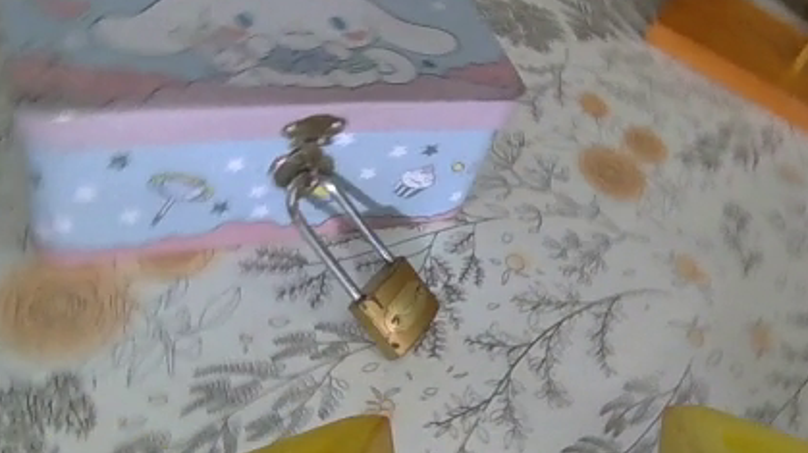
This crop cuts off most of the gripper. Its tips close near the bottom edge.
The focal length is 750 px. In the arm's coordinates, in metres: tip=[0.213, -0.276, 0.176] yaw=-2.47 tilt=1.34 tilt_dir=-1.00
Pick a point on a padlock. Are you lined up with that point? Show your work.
Padlock: at (394, 305)
Going straight down, the gripper lands: below the picture
Offset right in the picture ≈ 0.003 m
Offset up in the picture ≈ 0.127 m
Picture right, in the arm's axes = (cos(yaw), sin(yaw)) = (cos(-2.47), sin(-2.47)) = (-0.783, -0.622)
Picture up, in the arm's axes = (-sin(yaw), cos(yaw)) = (0.622, -0.783)
Move = offset right × picture right + offset up × picture up = 0.003 × (-0.783, -0.622) + 0.127 × (0.622, -0.783) = (0.077, -0.101) m
New position = tip + move = (0.213, -0.276) + (0.077, -0.101) = (0.290, -0.377) m
Distance to move = √(0.077² + (-0.101)²) = 0.127 m
Lined up (within 0.02 m)? 0.127 ≥ 0.02, so no
